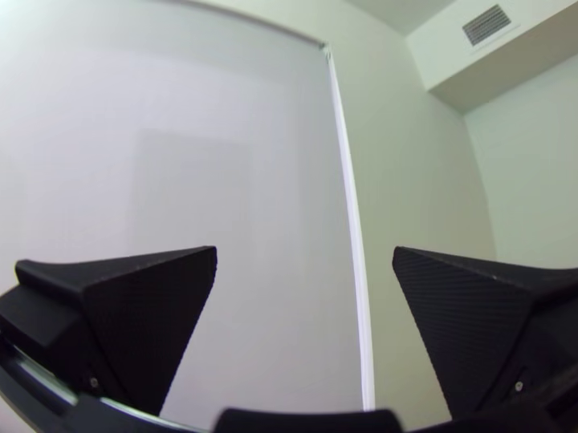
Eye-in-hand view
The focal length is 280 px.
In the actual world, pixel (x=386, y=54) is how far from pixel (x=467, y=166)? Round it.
Around 63cm.
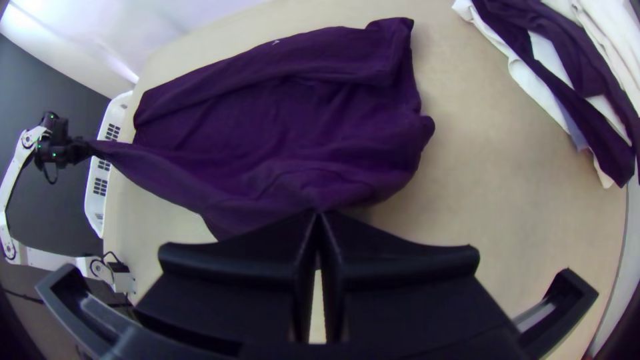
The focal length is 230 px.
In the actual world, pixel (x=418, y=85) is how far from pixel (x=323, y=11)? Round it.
Around 21cm.
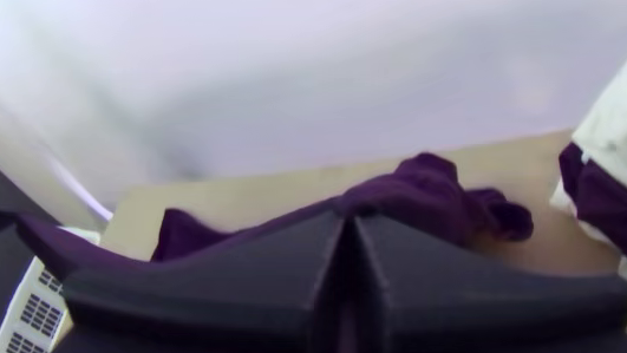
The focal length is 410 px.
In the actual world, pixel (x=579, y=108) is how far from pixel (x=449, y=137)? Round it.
Around 21cm.
